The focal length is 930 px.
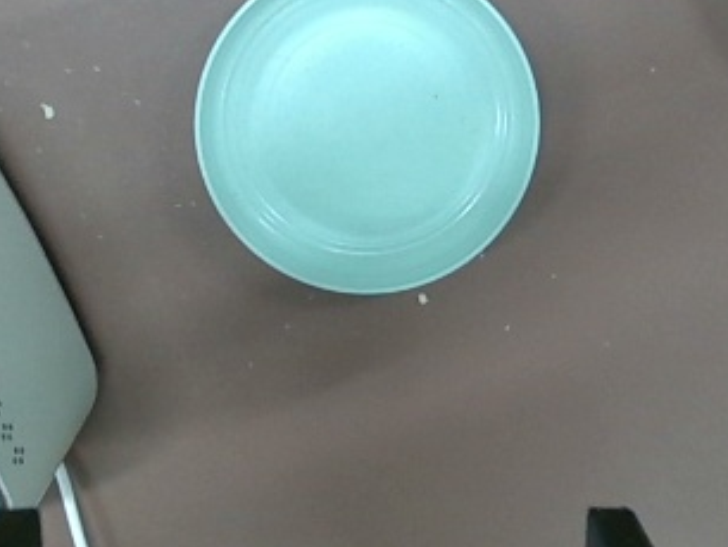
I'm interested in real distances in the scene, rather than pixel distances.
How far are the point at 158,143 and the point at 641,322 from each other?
32.3 centimetres

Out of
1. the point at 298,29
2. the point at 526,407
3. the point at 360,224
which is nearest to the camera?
the point at 298,29

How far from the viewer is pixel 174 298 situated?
0.581m

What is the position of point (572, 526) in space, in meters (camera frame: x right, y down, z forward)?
(0.141, 0.170, 0.640)

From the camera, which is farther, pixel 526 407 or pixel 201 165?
pixel 526 407

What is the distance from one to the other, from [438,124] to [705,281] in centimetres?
20.2

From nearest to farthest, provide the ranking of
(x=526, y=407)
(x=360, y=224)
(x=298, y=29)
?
1. (x=298, y=29)
2. (x=360, y=224)
3. (x=526, y=407)

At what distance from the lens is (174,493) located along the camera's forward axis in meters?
0.624

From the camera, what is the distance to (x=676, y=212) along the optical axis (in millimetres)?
572

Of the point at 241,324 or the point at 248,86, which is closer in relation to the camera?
the point at 248,86

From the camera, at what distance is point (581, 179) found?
0.564 meters

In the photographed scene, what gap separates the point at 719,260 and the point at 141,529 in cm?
41.6

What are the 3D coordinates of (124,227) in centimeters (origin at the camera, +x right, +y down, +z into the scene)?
(-14.6, -2.9, 56.5)

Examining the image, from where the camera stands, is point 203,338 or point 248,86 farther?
point 203,338

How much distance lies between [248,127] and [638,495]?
1.176 feet

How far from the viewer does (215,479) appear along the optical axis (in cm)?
62.1

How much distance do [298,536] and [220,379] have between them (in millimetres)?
124

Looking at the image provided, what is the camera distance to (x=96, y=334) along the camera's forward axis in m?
0.586

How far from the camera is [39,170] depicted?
552 mm

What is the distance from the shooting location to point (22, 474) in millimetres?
451

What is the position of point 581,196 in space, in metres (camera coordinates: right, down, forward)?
(0.135, -0.048, 0.567)

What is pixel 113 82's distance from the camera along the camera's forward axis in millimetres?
537

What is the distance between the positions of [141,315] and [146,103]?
0.438ft
